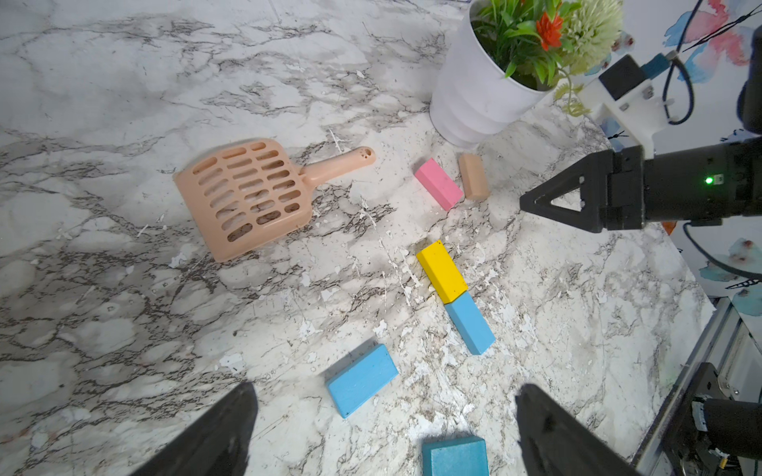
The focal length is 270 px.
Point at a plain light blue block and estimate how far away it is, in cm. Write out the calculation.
Pixel: (358, 382)
Opposite edges: (334, 401), (390, 358)
Apparent span = √((390 − 334)² + (401 − 358)²) = 71 px
True span ≈ 5.7 cm
Depth = focal length × true span ÷ apparent span = 270 × 5.7 ÷ 71 = 21.7 cm
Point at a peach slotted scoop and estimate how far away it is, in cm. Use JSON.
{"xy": [247, 192], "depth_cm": 23.3}
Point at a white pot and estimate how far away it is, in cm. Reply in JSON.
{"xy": [480, 100], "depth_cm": 30.6}
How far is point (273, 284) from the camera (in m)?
0.239
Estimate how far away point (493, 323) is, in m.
0.311
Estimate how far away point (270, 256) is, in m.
0.246
